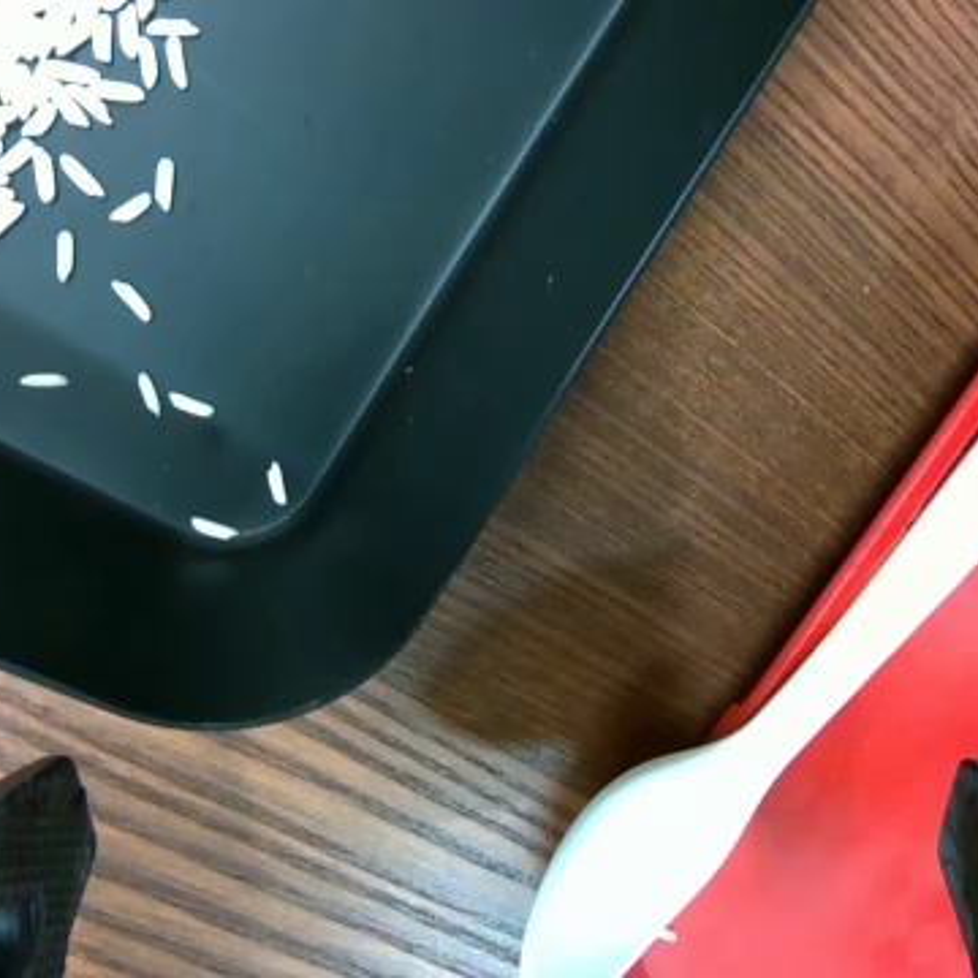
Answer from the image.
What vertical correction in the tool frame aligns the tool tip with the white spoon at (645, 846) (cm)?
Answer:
4.6 cm down
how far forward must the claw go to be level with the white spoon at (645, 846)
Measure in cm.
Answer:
about 3.6 cm
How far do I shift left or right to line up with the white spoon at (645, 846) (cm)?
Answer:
2.1 cm to the right
